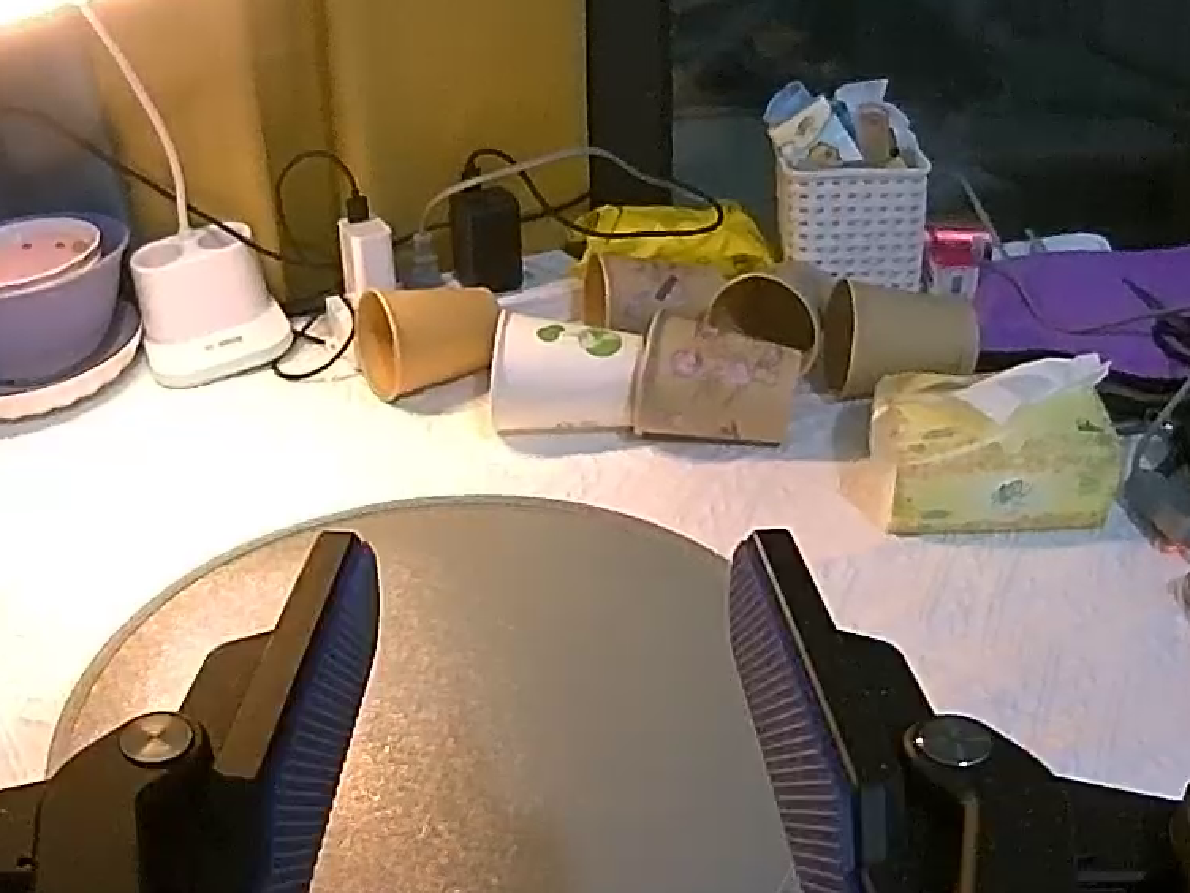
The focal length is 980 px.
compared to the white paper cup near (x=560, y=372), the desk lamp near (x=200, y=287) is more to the left in this shot.
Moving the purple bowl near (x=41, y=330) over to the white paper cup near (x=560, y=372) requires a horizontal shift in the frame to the right.
